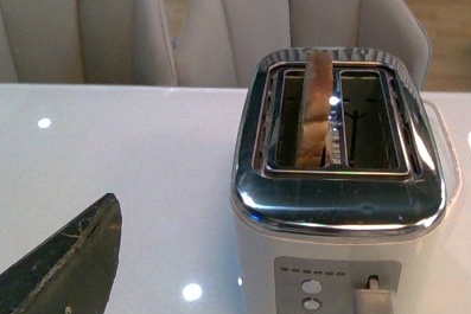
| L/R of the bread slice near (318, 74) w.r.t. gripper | Right. |
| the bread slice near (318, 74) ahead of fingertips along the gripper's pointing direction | 268 mm. |
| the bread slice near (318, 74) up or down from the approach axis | Down. |
